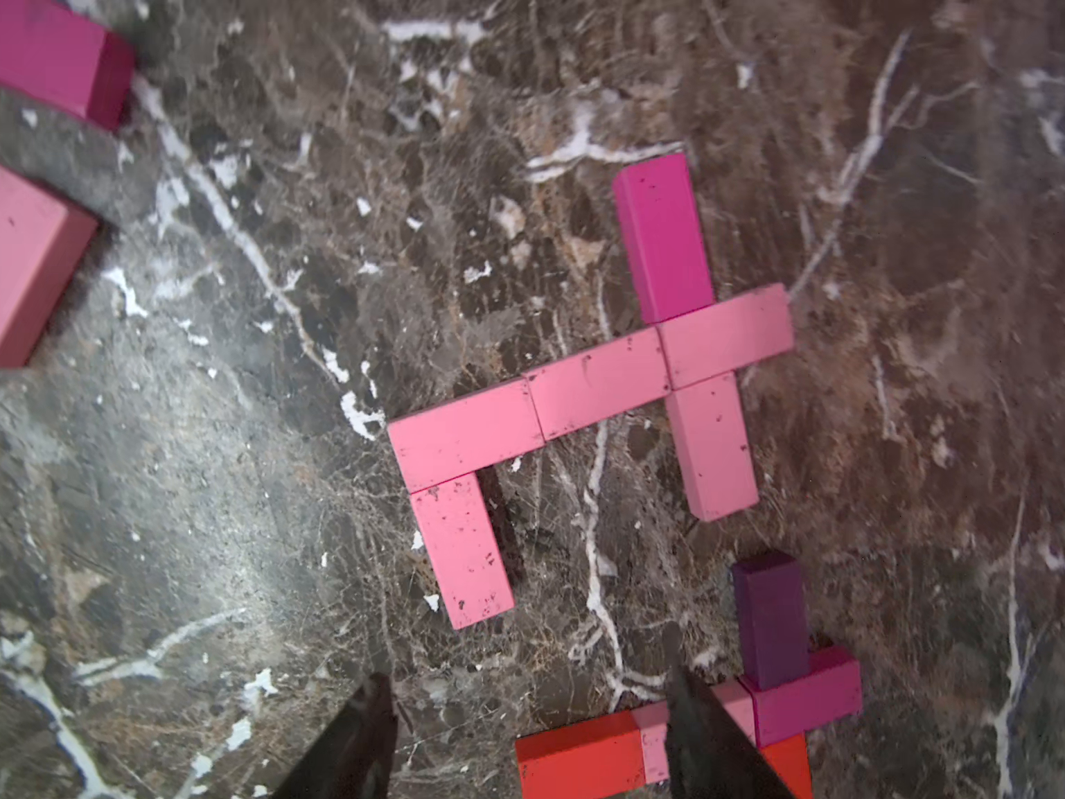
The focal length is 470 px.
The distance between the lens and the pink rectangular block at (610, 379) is 20 cm.
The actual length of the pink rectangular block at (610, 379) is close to 6 cm.
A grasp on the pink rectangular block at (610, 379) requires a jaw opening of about 3 cm.
